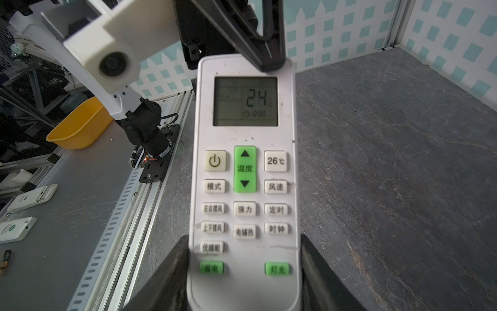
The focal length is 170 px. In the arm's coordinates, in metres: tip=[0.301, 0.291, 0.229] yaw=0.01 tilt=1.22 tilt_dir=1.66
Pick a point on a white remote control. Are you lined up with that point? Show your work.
White remote control: pixel (244, 267)
Going straight down, the gripper lands at: (242, 248)
Gap right in the picture ≈ 0.003 m
Gap up in the picture ≈ -0.010 m
Picture right, in the arm's axes = (cos(yaw), sin(yaw)) = (cos(0.01), sin(0.01)) = (1.000, 0.010)
Picture up, in the arm's axes = (-sin(yaw), cos(yaw)) = (-0.010, 1.000)
Move = gap right × picture right + gap up × picture up = 0.003 × (1.000, 0.010) + (-0.010) × (-0.010, 1.000) = (0.003, -0.010) m
Target = tip + move = (0.301, 0.291) + (0.003, -0.010) = (0.304, 0.281) m
Distance to move = √(0.003² + (-0.010)²) = 0.010 m
Lined up (within 0.02 m)? 0.010 < 0.02, so yes
